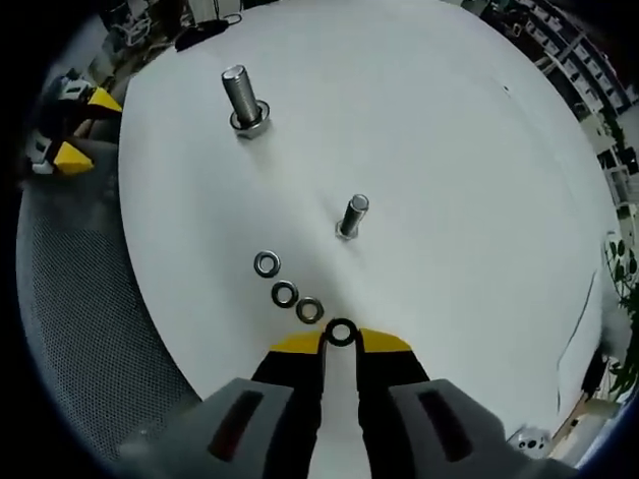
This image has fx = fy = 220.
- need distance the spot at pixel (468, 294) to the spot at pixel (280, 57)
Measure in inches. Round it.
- roughly 13 inches
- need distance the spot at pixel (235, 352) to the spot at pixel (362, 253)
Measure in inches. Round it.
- roughly 5 inches
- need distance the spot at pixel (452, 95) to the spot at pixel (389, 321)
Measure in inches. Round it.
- roughly 11 inches
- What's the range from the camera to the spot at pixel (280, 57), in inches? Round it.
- roughly 8 inches
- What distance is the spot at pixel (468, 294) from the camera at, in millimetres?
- roughly 146 millimetres
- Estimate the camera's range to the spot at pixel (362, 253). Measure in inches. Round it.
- roughly 6 inches
